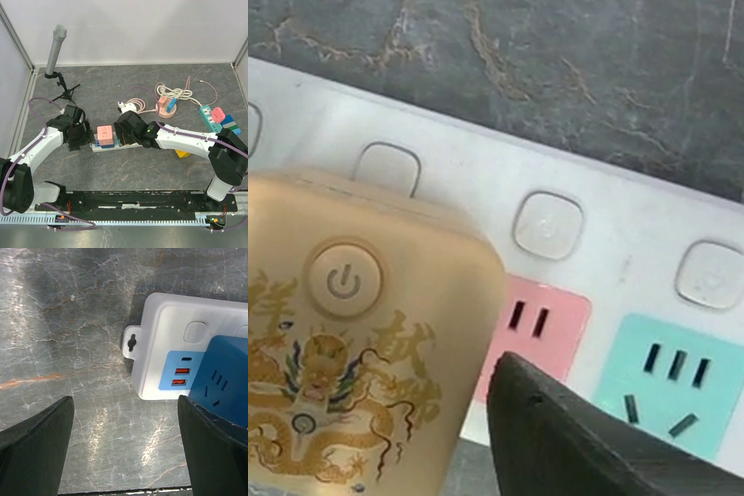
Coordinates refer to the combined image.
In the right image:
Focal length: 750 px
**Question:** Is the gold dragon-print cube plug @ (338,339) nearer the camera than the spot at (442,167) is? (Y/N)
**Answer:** Y

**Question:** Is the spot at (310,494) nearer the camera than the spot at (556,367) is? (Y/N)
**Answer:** Y

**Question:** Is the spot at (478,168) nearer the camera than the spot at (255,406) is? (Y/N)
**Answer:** N

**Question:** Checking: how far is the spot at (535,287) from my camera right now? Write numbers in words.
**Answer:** eight inches

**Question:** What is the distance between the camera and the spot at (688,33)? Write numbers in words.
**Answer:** nine inches

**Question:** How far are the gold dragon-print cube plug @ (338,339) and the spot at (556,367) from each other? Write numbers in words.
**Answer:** three inches

